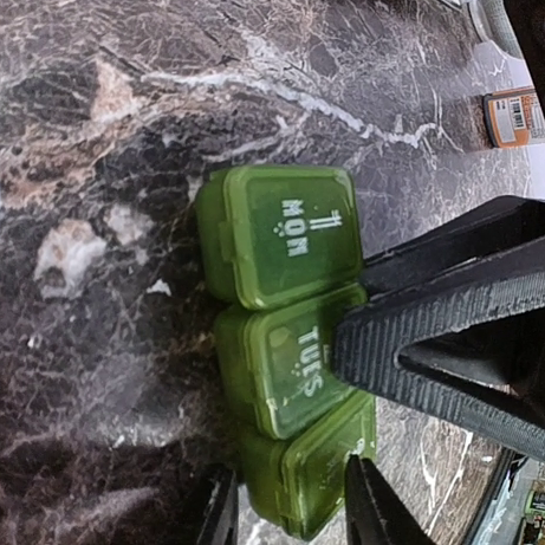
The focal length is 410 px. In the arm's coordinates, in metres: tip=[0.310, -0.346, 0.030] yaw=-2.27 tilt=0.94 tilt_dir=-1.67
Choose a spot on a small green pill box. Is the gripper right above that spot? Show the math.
Small green pill box: at (280, 384)
Where the gripper would land: (291, 477)
Gap right in the image ≈ -0.011 m
Gap up in the image ≈ 0.029 m
Image right, in the arm's axes = (cos(yaw), sin(yaw)) = (cos(-2.27), sin(-2.27)) = (-0.644, -0.765)
Image up, in the arm's axes = (-sin(yaw), cos(yaw)) = (0.765, -0.644)
Move = gap right × image right + gap up × image up = -0.011 × (-0.644, -0.765) + 0.029 × (0.765, -0.644) = (0.029, -0.010) m
Target = tip + move = (0.310, -0.346) + (0.029, -0.010) = (0.339, -0.356) m
Length of the move = √(0.029² + (-0.010)²) = 0.031 m
Lined up (within 0.02 m)? 0.031 ≥ 0.02, so no
